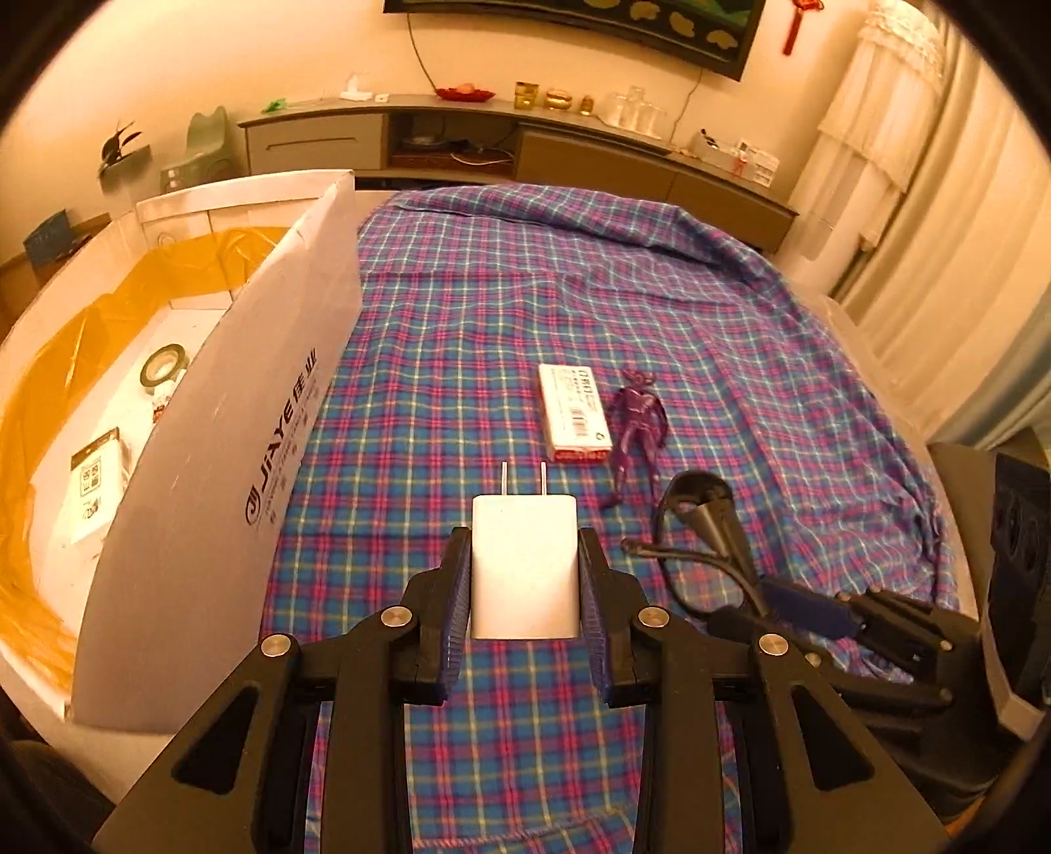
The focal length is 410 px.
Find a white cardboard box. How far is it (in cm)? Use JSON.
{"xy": [217, 460], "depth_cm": 12.4}
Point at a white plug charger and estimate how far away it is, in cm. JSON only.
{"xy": [524, 579], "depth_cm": 10.7}
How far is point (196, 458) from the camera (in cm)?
10.9
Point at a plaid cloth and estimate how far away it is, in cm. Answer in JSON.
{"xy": [756, 342], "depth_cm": 37.0}
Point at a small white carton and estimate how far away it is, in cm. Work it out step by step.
Location: (575, 411)
Edges: (541, 415), (603, 409)
Size in pixels = √((603 − 541)² + (415 − 409)²) = 62 px
Actual size ≈ 4.2 cm
Depth = focal length × actual size ÷ size in pixels = 410 × 4.2 ÷ 62 = 27.8 cm
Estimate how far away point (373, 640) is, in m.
0.07
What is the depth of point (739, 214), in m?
1.31
